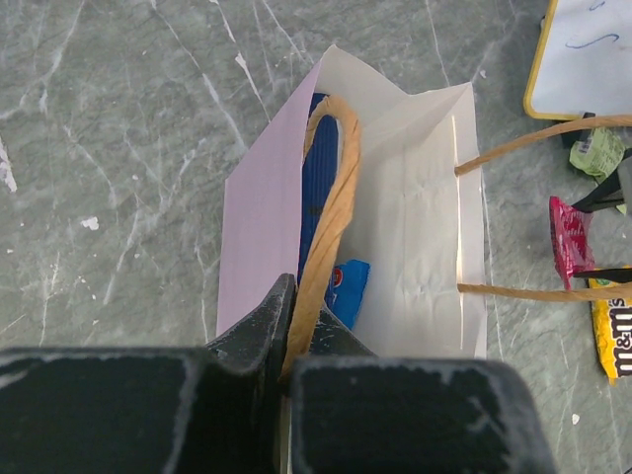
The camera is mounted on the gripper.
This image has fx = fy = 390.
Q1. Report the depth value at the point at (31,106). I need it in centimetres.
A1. 33.0 centimetres.

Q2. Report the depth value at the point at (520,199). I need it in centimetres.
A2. 42.4 centimetres.

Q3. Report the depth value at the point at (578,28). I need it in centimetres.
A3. 38.6 centimetres.

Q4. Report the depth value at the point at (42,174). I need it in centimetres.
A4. 32.3 centimetres.

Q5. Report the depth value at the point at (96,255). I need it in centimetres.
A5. 32.2 centimetres.

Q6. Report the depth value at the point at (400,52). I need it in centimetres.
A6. 42.3 centimetres.

